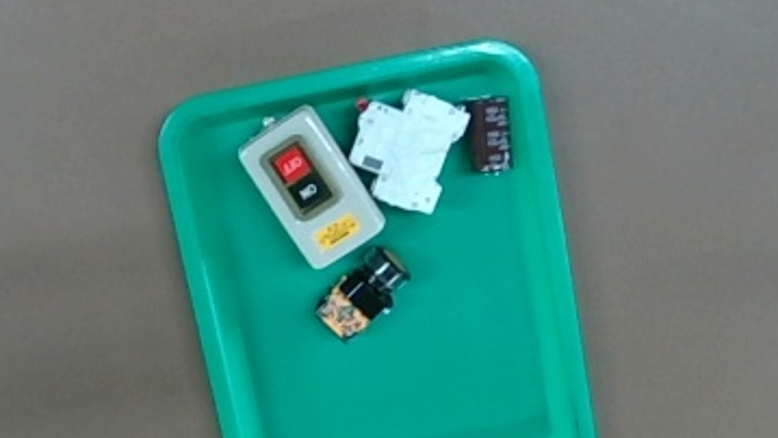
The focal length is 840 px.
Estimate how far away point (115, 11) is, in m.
0.584
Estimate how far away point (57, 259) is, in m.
0.611
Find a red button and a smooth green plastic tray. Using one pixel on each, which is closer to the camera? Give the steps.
Red button: pixel (289, 163), depth ~ 54.9 cm
Smooth green plastic tray: pixel (458, 402), depth ~ 62.2 cm
Depths: 54.9 < 62.2
Closer to the camera: red button
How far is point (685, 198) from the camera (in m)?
0.600
